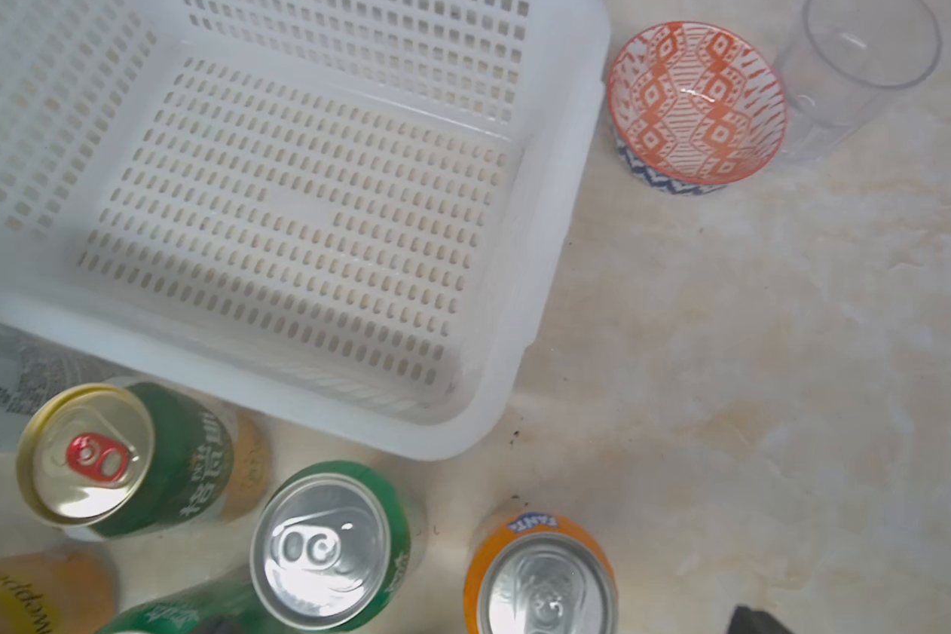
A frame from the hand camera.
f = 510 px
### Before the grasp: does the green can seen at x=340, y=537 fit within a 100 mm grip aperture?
Yes

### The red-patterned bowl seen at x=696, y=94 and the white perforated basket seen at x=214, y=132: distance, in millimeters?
Approx. 352 mm

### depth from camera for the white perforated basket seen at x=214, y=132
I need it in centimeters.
Approx. 36.7 cm

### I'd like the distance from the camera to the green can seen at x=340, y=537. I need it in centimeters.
Approx. 19.9 cm

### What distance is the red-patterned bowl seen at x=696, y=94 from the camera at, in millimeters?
Approx. 370 mm

